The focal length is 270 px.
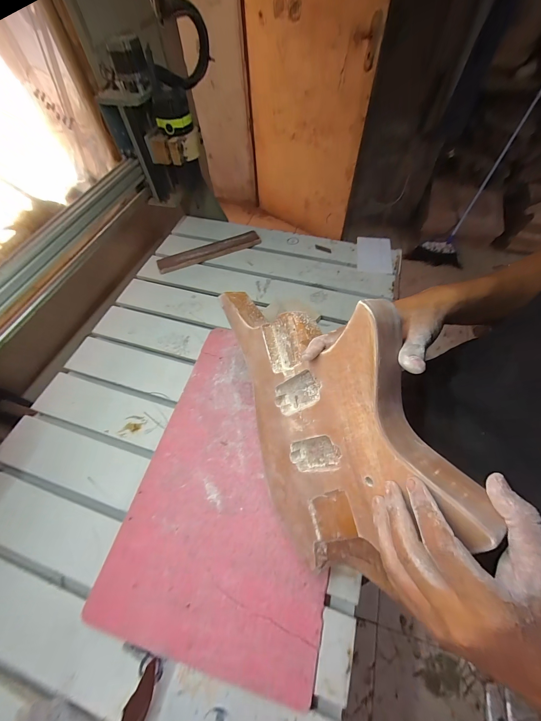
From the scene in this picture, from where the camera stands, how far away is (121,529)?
1.457 feet

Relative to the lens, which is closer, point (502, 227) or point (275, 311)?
point (275, 311)

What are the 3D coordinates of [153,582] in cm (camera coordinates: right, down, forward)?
(-17.4, 33.0, 40.2)

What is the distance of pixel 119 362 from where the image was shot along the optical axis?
0.621 metres

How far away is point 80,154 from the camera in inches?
30.55

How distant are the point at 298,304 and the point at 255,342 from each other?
0.324 meters

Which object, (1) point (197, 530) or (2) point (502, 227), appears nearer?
(1) point (197, 530)

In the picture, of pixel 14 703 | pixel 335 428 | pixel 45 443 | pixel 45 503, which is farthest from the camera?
pixel 45 443

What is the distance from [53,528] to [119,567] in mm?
141

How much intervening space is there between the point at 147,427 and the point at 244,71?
1.954m

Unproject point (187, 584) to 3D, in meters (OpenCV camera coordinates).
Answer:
(-0.122, 0.332, 0.400)

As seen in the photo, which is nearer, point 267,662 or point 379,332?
point 379,332

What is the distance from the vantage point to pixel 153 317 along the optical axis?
684mm

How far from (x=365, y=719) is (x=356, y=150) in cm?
247.5

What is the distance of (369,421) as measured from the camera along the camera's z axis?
0.251 m

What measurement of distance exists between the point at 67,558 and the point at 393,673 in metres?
1.146

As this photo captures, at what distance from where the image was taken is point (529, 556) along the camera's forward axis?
0.183 metres

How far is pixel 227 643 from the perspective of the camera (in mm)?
368

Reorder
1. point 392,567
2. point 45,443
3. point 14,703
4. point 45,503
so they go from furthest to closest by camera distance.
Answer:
point 45,443, point 45,503, point 14,703, point 392,567

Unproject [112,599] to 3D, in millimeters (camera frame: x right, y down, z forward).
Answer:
(-230, 347, 393)

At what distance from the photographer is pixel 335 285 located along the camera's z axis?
0.718 metres

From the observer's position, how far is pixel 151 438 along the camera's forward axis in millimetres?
526

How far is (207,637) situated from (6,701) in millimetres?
261
